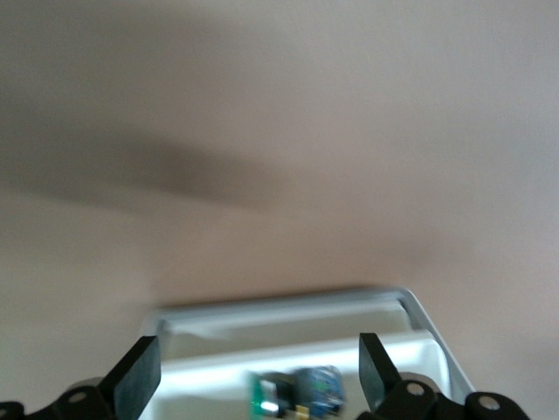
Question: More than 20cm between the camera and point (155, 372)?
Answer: no

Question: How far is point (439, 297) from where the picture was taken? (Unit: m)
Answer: 0.403m

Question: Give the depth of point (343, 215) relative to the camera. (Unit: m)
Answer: 0.322m

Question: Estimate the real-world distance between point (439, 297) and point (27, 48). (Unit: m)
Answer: 0.452m

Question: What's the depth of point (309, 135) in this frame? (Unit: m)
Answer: 0.276m

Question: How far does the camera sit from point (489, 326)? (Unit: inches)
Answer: 17.6in

